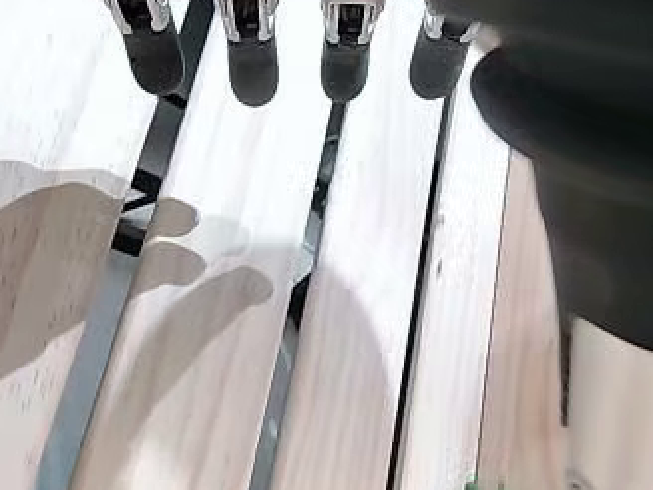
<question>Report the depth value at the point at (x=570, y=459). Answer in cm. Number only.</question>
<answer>10.1</answer>
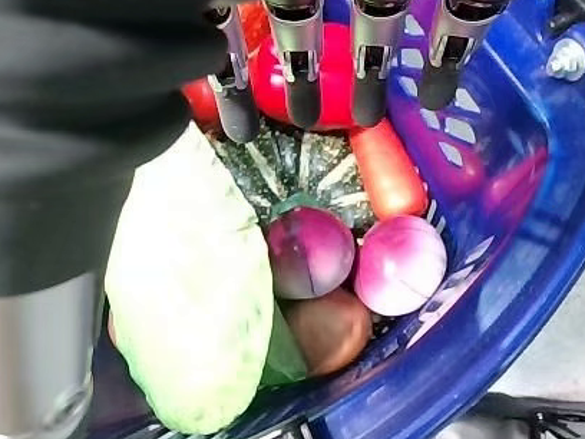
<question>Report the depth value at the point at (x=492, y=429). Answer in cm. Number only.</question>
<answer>41.6</answer>
